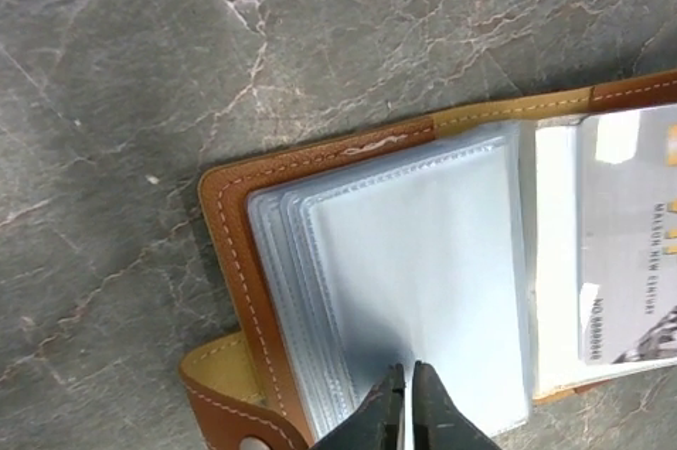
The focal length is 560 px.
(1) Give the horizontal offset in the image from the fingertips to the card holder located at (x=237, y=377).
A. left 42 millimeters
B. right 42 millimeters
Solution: A
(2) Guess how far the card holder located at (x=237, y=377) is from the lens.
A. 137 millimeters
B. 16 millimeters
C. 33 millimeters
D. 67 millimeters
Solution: A
